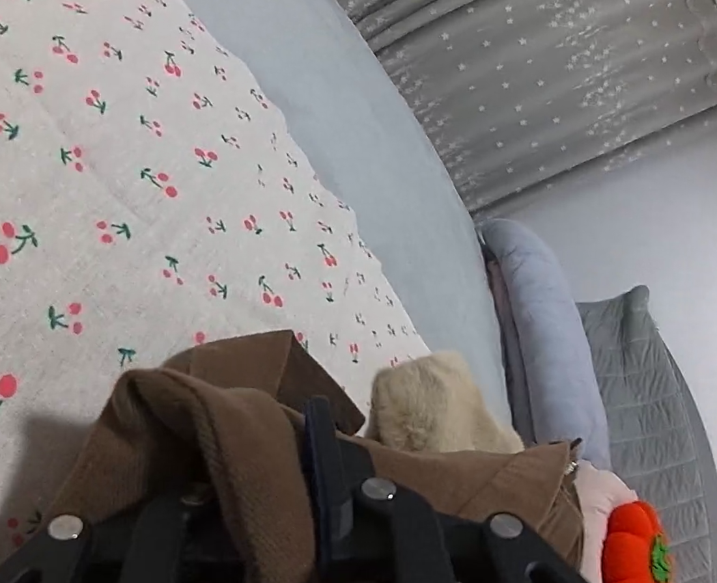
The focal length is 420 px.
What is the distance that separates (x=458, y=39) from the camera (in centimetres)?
173.7

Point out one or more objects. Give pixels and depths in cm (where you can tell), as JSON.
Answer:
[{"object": "star-print curtain", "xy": [537, 44], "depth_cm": 171.5}, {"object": "orange pumpkin cushion", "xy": [636, 564]}, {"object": "brown corduroy jacket", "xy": [230, 434], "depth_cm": 7.9}]

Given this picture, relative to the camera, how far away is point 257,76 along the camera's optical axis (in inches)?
10.62

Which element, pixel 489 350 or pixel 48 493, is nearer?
pixel 48 493

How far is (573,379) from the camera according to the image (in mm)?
860

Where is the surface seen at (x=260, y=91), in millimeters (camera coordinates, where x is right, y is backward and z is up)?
(-62, -259, 137)

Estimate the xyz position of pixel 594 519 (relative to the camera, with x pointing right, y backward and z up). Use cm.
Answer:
(52.1, -68.7, -45.6)

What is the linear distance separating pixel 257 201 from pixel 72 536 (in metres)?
0.182

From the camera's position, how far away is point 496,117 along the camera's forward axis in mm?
1983

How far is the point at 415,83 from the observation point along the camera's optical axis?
189.5 centimetres

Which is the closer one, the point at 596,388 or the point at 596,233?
the point at 596,388

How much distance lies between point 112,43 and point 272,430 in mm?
180

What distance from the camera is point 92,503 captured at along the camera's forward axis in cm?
7.0

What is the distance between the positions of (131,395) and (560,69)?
7.713 ft

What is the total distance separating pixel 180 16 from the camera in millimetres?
201

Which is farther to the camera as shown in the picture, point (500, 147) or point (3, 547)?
point (500, 147)

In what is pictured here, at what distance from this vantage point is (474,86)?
1.889 m

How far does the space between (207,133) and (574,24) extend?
226.5 cm
